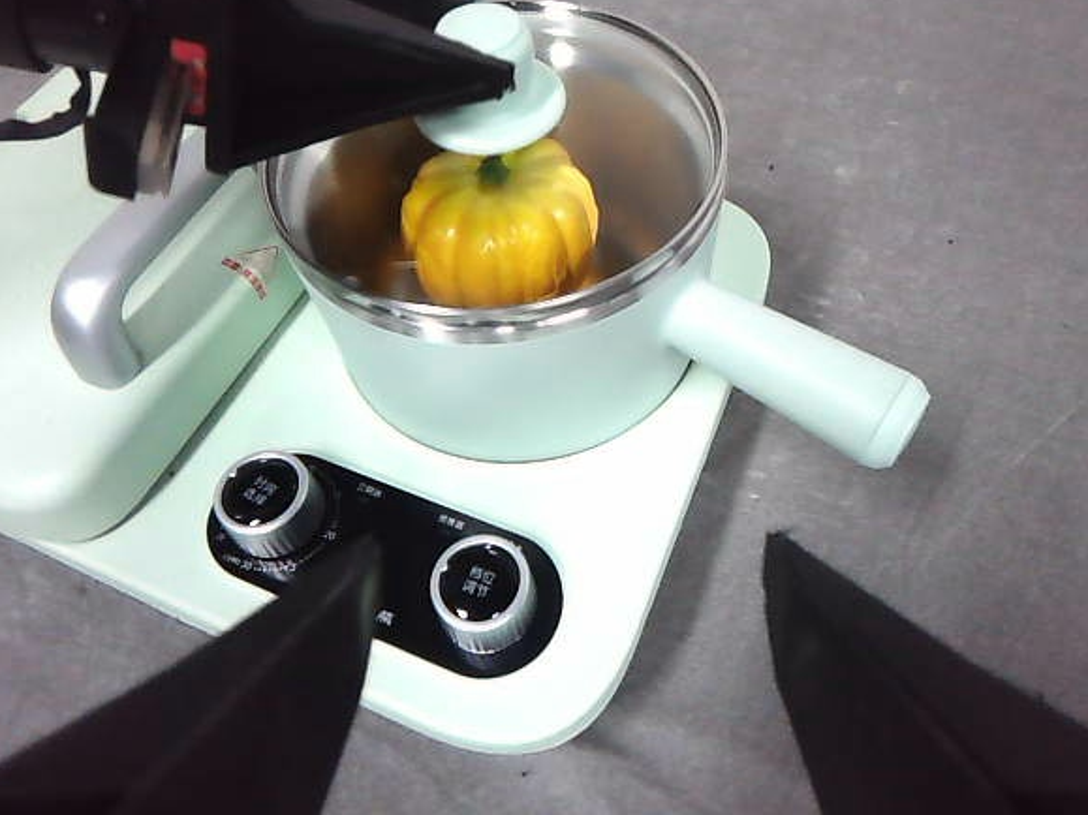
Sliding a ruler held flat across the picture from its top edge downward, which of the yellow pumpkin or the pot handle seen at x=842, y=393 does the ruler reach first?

the yellow pumpkin

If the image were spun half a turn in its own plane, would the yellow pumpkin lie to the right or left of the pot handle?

right

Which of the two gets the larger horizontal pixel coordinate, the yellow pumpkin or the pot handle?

the pot handle

